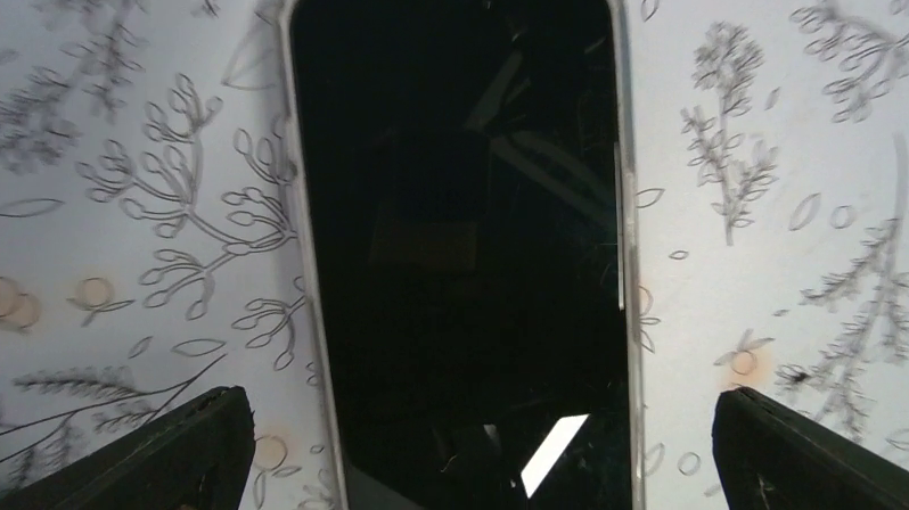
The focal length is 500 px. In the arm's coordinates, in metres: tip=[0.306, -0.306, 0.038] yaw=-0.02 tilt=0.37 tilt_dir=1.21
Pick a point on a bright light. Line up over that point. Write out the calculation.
Bright light: pixel (567, 425)
Going straight down, the gripper lands at: (473, 374)
Offset right in the image ≈ 0.022 m
Offset up in the image ≈ -0.014 m
Image right, in the arm's axes = (cos(yaw), sin(yaw)) = (cos(-0.02), sin(-0.02)) = (1.000, -0.020)
Image up, in the arm's axes = (-sin(yaw), cos(yaw)) = (0.020, 1.000)
Move = offset right × image right + offset up × image up = 0.022 × (1.000, -0.020) + (-0.014) × (0.020, 1.000) = (0.022, -0.014) m
Target = tip + move = (0.306, -0.306) + (0.022, -0.014) = (0.328, -0.320) m
Length of the move = √(0.022² + (-0.014)²) = 0.026 m
Already lined up (within 0.02 m)? 0.026 ≥ 0.02, so no
